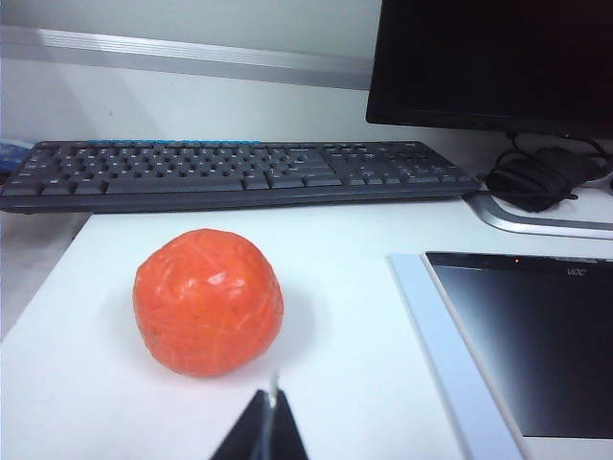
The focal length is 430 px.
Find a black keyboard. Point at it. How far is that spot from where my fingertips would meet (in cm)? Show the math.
Where the fingertips would meet: pixel (272, 405), depth ≈ 9.5 cm
Black keyboard: pixel (239, 172), depth ≈ 41.4 cm
Forward = object depth - fingertip depth = 41.4 - 9.5 = 31.9 cm
Right of the fingertips ≈ -6.2 cm
Down from the fingertips ≈ -9.4 cm
Distance = √(forward² + right² + down²) = √(31.9² + (-6.2)² + (-9.4)²) = 33.8 cm
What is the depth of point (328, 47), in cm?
55.6
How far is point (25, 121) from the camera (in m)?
0.551
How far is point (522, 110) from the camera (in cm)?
40.6
